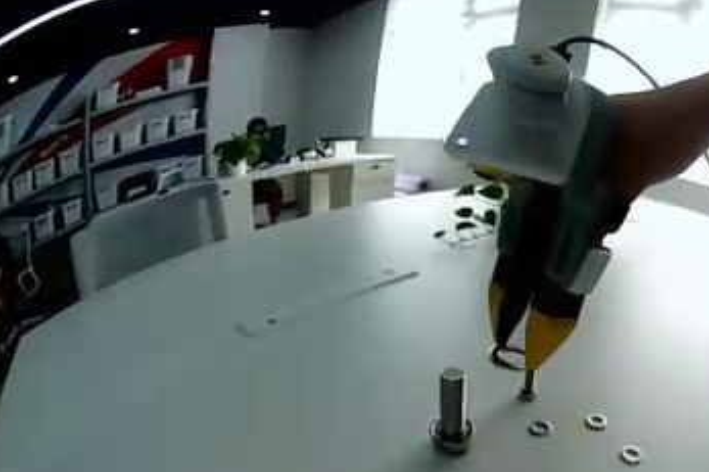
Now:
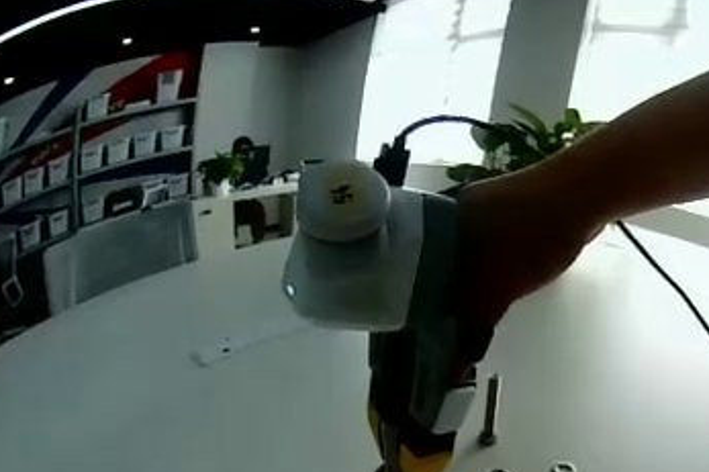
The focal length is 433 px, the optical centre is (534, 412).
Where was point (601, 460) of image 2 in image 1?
[629, 414]
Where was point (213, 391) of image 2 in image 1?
[263, 358]
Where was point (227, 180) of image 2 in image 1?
[244, 161]
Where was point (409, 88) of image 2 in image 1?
[425, 66]
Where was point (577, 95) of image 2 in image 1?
[593, 71]
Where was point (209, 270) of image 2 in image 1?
[242, 246]
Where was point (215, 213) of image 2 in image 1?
[234, 193]
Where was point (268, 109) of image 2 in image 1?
[281, 90]
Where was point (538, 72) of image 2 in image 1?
hidden
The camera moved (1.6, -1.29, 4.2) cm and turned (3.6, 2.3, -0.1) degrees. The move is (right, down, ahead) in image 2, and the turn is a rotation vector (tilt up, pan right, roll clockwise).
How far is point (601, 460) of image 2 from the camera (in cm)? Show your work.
Same point in image 1: (629, 414)
Lens distortion: small
Without the rotation = (629, 414) rotated by (-3.6, -2.3, 0.1) degrees = (611, 441)
Parallax in y = 441 - 460 = -19 px
Pixels from centre = 441 - 412 = 29 px
Depth = (focal length · move down - pixels from centre · move ahead) / parallax = (433 · (-1.29) - 29 · 4.2) / (-19) = (-558.57 - 121.8) / (-19) = -680.37 / (-19) = 35.8 cm
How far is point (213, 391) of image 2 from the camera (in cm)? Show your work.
Same point in image 1: (263, 358)
Lens distortion: too large to triangulate
Depth by eye ≈ 35.5 cm
